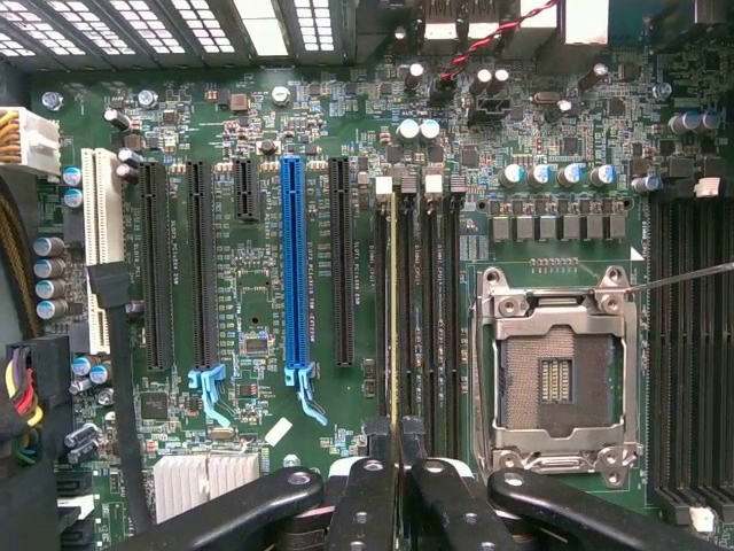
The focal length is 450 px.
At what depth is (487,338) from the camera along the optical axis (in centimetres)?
20.3

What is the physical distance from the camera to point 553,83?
20.1cm

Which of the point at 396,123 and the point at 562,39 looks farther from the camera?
the point at 396,123

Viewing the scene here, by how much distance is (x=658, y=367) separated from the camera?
7.98 inches

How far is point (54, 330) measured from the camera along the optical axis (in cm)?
20.0

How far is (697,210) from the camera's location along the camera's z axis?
0.660ft

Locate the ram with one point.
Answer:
(393, 299)

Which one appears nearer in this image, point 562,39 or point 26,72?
point 562,39

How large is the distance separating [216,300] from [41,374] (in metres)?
0.075

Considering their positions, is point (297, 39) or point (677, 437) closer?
point (297, 39)

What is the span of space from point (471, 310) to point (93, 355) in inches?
6.71

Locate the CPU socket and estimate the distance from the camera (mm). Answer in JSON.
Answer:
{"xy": [556, 373], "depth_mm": 203}

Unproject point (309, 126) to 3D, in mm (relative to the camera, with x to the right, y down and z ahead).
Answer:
(-25, -68, 200)

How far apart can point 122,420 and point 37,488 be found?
1.42 inches

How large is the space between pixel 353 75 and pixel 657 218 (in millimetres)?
150

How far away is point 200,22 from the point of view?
16.2 centimetres

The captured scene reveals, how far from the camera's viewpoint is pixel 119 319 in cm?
18.5

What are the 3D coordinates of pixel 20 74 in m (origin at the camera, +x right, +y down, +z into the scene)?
(-0.150, -0.090, 0.194)

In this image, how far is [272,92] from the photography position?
19.8 cm
